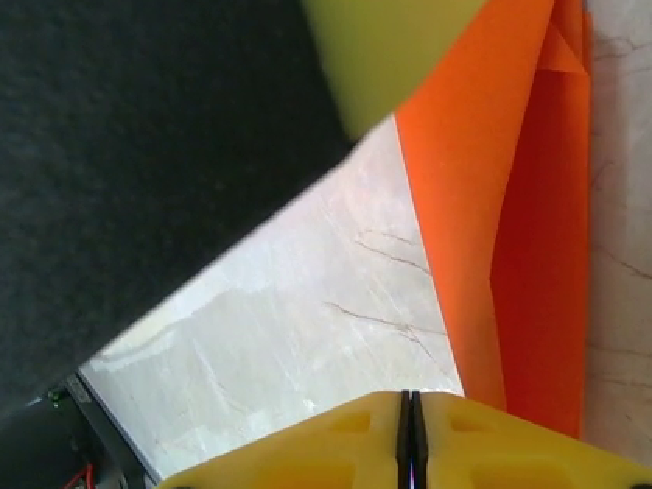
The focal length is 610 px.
end effector lateral offset to the layered paper at (509, 204)	Right: 1.5 cm.
axial distance tip to the layered paper at (509, 204)	1.3 cm.
the layered paper at (509, 204) vertical alignment error from the gripper's centerline, hand camera	Up: 3.0 cm.
